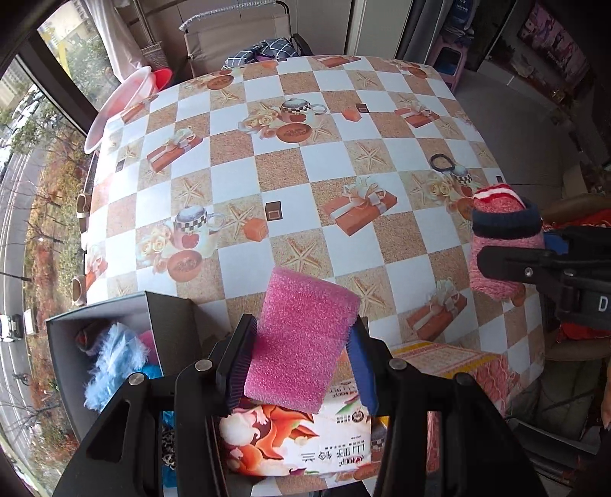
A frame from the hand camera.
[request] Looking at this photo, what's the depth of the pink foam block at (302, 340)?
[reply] 10.3 centimeters
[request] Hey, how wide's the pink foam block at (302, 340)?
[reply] 4.0 centimeters
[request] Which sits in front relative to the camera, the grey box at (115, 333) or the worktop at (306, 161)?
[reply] the grey box
